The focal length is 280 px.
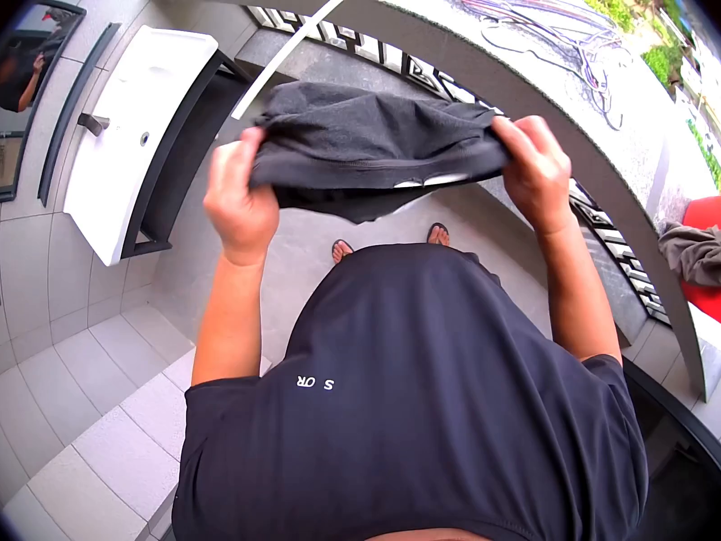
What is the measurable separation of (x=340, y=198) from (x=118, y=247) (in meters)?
0.839

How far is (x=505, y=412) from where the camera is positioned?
0.505 feet

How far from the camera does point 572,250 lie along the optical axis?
261 mm

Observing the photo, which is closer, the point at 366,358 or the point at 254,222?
the point at 366,358

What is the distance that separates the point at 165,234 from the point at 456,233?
1317 millimetres

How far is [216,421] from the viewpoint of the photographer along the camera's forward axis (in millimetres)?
200

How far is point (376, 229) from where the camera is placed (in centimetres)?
130.2

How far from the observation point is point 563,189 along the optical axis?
9.08 inches

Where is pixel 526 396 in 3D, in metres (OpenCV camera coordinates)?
(0.116, 0.086, 0.154)

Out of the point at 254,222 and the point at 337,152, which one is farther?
the point at 254,222

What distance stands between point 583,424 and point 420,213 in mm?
1250

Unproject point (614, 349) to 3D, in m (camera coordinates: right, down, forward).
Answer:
(0.339, 0.100, 0.240)

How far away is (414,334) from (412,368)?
0.111 feet

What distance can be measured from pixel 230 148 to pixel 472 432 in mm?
310

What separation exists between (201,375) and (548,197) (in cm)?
47.2

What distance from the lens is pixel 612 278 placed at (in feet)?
3.241

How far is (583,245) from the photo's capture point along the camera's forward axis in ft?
0.869

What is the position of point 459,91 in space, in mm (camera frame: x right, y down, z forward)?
(384, -697, 865)

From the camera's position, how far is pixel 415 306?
251 mm

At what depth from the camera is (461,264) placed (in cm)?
29.2
